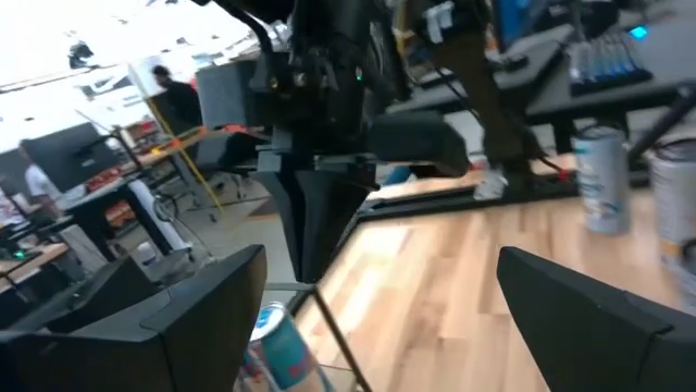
In the tool frame, the blue-tabbed canned beverage at x=278, y=347 is offset from the fingertips by 8.0 cm to the left, 19.3 cm down and 17.1 cm forward.
